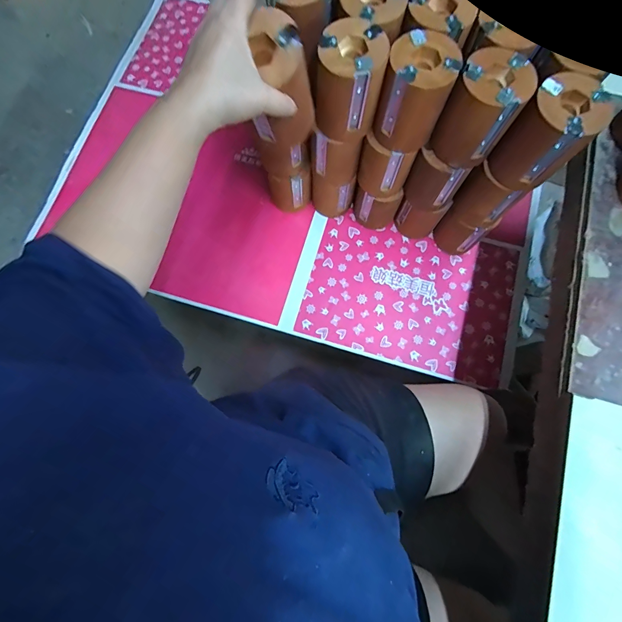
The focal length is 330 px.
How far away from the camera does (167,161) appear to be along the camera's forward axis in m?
0.26

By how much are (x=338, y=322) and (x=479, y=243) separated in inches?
12.29

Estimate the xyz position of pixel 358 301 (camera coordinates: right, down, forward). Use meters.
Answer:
(0.087, -0.018, 0.607)

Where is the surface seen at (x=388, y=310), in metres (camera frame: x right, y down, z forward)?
(0.141, -0.001, 0.605)

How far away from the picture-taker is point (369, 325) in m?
0.60

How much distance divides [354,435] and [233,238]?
43.2cm

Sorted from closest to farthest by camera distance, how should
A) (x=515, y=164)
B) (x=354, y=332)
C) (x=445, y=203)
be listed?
(x=515, y=164) → (x=445, y=203) → (x=354, y=332)

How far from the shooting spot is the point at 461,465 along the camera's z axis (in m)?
0.44

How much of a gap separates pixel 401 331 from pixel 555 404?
268 millimetres

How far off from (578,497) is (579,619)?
0.10 metres

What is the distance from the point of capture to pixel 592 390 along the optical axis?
0.34 meters

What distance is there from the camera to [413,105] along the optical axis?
14.96 inches

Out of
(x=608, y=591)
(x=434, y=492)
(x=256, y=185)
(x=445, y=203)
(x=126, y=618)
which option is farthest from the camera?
(x=256, y=185)

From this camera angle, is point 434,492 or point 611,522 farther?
point 434,492

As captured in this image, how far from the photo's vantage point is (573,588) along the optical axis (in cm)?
29.1

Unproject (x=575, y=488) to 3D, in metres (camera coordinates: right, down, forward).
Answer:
(0.244, 0.164, 0.307)

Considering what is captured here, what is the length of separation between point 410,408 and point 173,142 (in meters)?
0.40

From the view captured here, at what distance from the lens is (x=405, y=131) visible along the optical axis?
0.42 meters

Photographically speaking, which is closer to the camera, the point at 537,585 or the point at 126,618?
the point at 126,618

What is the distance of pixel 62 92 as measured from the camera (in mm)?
1342

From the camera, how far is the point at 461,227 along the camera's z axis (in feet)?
1.80

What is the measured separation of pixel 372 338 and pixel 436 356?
0.11m
